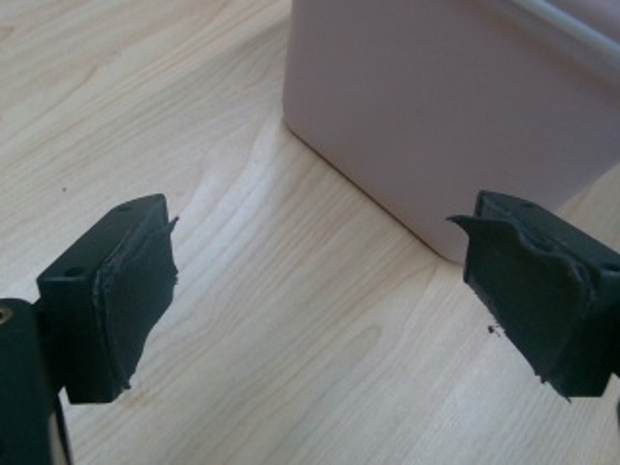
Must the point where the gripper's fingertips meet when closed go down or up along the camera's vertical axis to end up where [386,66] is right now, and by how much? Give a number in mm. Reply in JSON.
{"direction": "up", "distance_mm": 61}

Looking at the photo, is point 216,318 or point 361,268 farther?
point 361,268

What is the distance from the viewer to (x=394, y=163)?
0.662 ft

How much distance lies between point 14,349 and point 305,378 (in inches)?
5.54

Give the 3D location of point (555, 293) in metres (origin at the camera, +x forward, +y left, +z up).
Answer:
(0.080, -0.046, -0.011)

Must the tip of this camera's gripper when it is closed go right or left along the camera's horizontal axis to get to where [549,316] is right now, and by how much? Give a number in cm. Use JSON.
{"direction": "right", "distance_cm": 4.5}

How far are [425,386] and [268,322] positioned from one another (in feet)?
0.25

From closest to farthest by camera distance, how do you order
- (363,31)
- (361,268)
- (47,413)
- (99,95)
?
(47,413) → (363,31) → (361,268) → (99,95)

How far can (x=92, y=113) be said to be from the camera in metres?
0.24

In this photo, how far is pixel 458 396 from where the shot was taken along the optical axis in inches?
7.60

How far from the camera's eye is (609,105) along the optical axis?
4.90 inches

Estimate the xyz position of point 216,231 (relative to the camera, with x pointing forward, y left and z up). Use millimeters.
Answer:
(213, 48, 0)

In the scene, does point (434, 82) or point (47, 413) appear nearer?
point (47, 413)

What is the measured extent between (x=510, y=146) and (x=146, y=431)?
0.18 m

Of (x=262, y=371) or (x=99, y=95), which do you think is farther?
(x=99, y=95)

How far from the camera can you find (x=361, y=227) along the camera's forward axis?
22.6cm

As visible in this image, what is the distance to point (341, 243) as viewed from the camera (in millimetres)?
220

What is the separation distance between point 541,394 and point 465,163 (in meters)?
0.12

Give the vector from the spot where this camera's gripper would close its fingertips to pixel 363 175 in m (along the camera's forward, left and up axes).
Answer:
(0.117, -0.028, 0.026)

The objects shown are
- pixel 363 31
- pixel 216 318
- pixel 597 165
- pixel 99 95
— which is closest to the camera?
pixel 597 165

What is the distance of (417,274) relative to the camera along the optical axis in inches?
8.59

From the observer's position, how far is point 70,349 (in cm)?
7.2

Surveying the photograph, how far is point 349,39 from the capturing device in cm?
17.3

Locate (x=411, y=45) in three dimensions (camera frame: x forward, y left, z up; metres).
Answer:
(0.153, -0.037, 0.068)

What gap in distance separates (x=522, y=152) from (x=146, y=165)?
0.18m

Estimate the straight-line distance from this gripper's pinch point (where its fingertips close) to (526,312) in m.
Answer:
0.05
